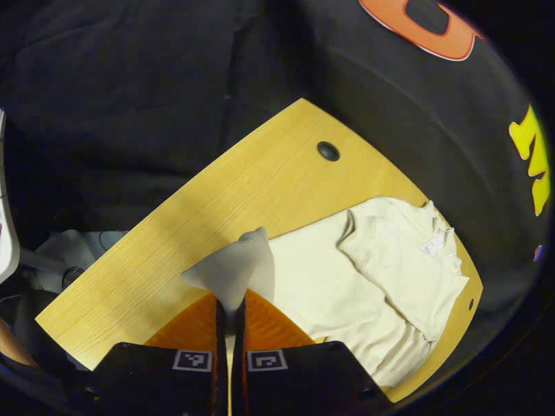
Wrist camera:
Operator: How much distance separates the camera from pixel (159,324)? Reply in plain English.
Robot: The camera sees pixel (159,324) at a depth of 19.7 cm.
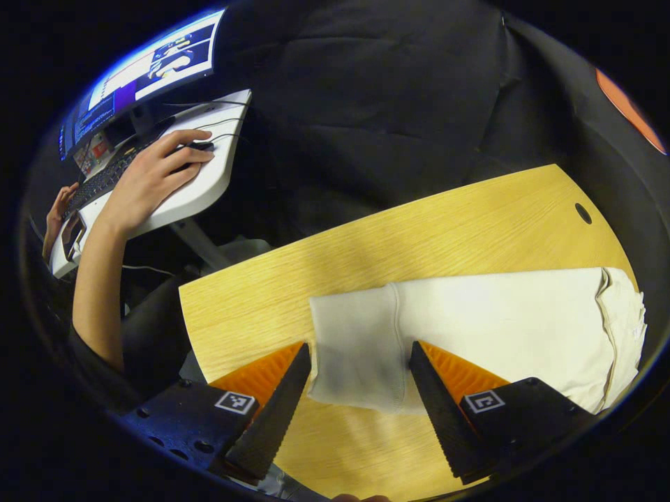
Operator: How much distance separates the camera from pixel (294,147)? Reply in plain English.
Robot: The camera sees pixel (294,147) at a depth of 69.4 cm.
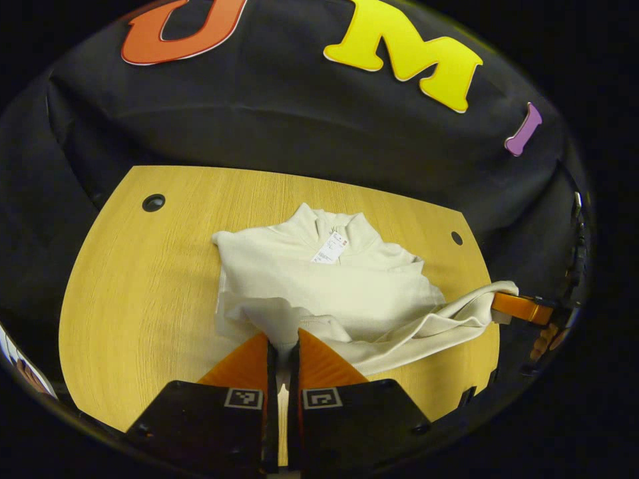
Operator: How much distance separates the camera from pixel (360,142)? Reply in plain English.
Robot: The camera sees pixel (360,142) at a depth of 37.2 cm.
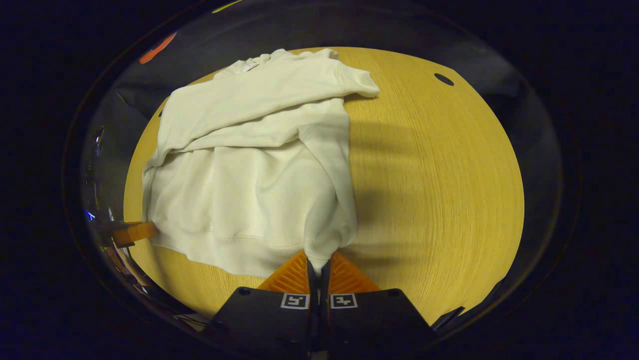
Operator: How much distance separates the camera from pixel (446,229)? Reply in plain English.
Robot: The camera sees pixel (446,229) at a depth of 13.8 cm.
